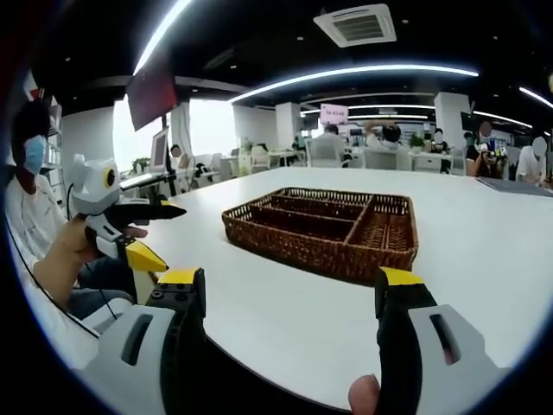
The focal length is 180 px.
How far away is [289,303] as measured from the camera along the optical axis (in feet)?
0.640

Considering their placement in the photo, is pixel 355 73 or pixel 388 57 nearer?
pixel 388 57

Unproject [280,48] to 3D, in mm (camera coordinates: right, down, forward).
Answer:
(-128, -2761, 2719)

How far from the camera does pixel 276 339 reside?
143mm

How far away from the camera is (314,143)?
2.412 meters

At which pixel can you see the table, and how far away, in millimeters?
(285, 324), 163 millimeters

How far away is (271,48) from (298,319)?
3864mm

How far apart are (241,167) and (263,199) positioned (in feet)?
13.278

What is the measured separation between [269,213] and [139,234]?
0.265 meters

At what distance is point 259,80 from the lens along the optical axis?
4062 millimetres

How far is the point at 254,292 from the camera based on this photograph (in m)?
0.216

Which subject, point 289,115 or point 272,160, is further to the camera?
point 289,115

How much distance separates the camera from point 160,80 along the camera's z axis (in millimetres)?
641

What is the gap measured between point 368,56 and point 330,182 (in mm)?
3447

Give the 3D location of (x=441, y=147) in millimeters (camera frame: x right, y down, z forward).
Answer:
(2845, -834, 2391)

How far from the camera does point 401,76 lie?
9.731ft

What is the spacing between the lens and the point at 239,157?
435.0cm

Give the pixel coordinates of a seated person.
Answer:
(34, 226)

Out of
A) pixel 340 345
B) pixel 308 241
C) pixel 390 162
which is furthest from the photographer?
pixel 390 162
